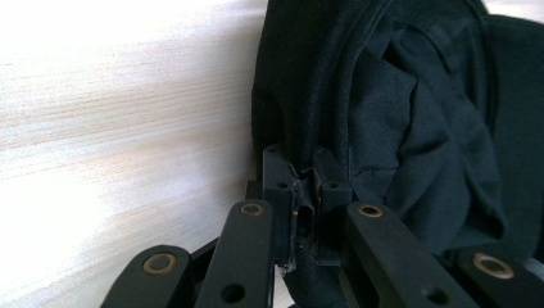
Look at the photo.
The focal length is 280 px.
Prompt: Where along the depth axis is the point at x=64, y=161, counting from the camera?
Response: 0.124m

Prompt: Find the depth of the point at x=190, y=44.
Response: 0.142m

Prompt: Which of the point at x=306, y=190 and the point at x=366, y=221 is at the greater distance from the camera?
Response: the point at x=306, y=190

